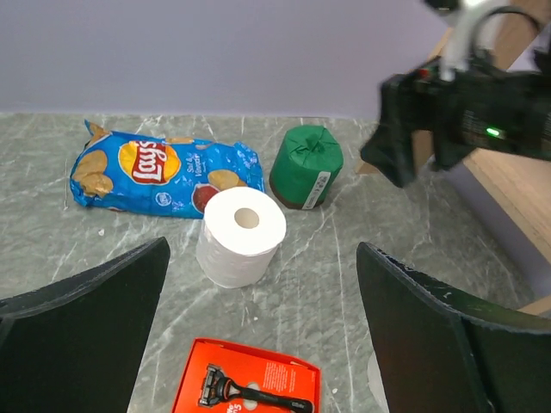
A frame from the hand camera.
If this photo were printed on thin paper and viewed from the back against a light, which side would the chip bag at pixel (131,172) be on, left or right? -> right
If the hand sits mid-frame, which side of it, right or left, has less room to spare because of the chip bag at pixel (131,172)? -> left
